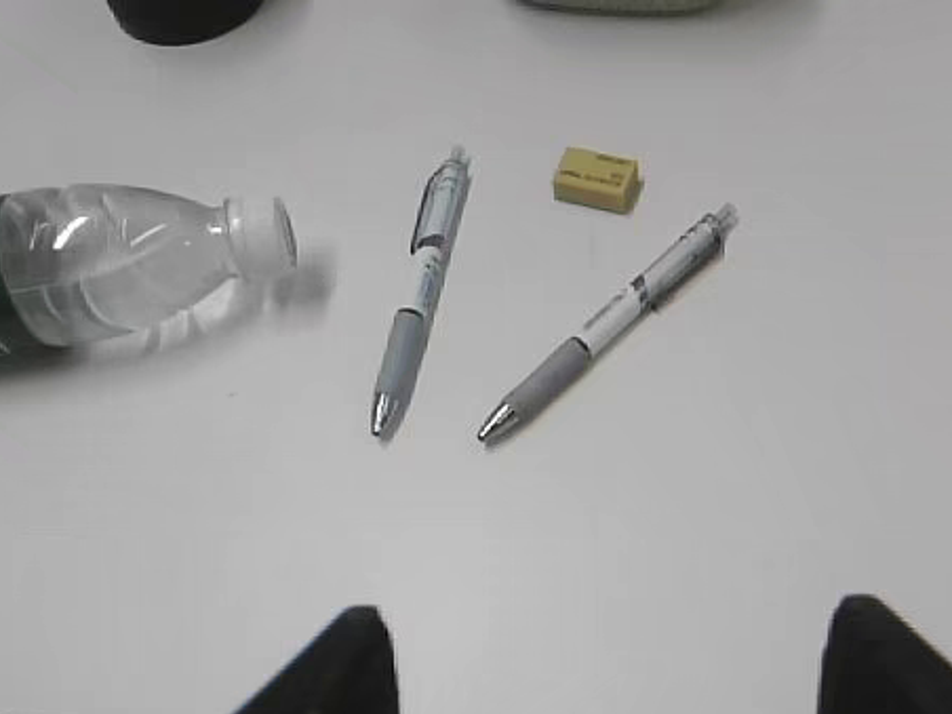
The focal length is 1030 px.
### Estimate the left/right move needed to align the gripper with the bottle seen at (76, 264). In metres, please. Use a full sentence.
The side offset from the fingertips to the bottle seen at (76, 264) works out to 0.187 m left.

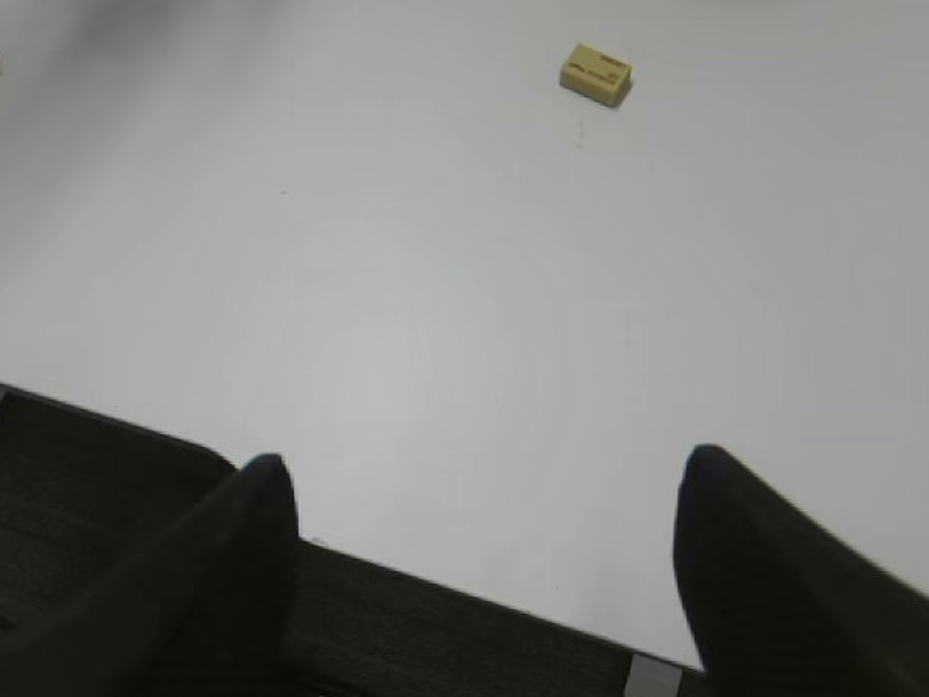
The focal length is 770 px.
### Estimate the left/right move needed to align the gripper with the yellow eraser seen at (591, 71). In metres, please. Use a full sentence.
The side offset from the fingertips to the yellow eraser seen at (591, 71) works out to 0.058 m right.

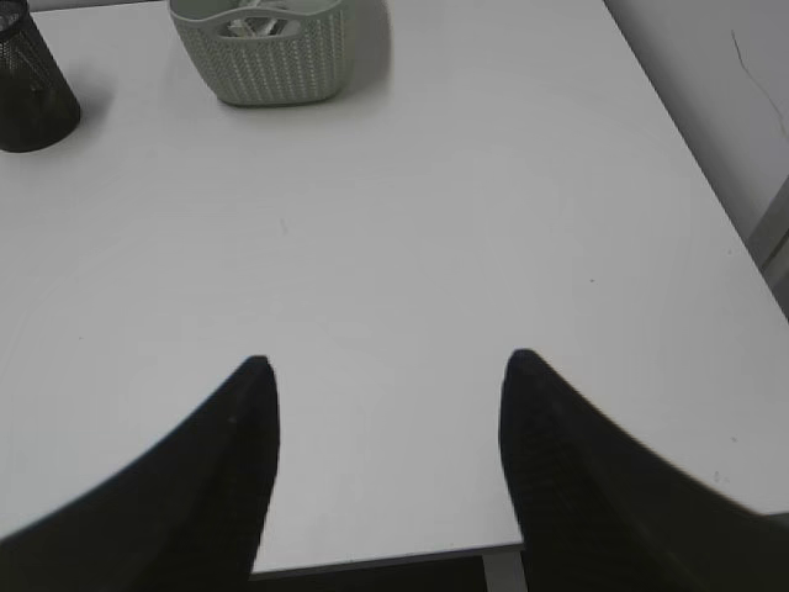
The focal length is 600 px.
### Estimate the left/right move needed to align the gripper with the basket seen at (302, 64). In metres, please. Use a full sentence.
The side offset from the fingertips to the basket seen at (302, 64) works out to 0.064 m left.

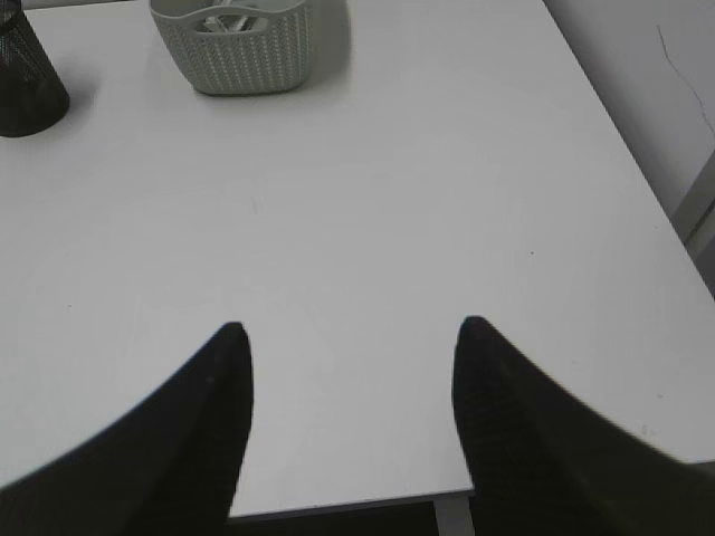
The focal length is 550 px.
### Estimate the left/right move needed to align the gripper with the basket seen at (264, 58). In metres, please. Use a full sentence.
The side offset from the fingertips to the basket seen at (264, 58) works out to 0.072 m left.

